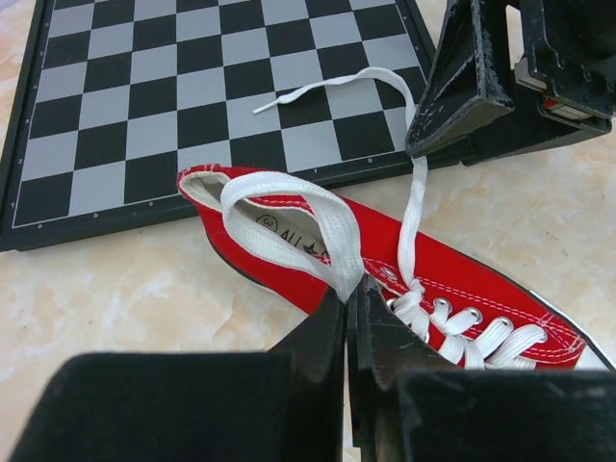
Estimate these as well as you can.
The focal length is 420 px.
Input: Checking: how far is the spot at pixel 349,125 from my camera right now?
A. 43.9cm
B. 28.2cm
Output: B. 28.2cm
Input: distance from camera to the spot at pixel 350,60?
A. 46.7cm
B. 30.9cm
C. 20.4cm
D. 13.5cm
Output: B. 30.9cm
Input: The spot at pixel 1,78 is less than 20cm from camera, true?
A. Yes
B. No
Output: B. No
